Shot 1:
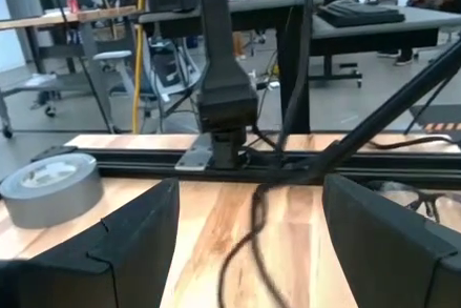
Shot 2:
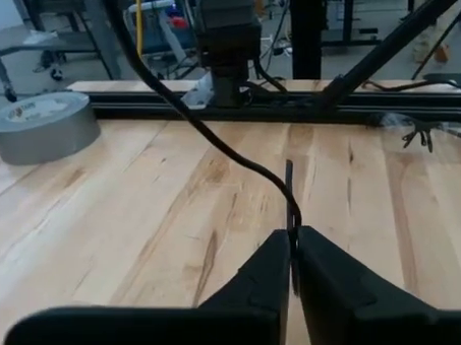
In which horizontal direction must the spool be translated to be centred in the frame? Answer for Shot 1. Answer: Right
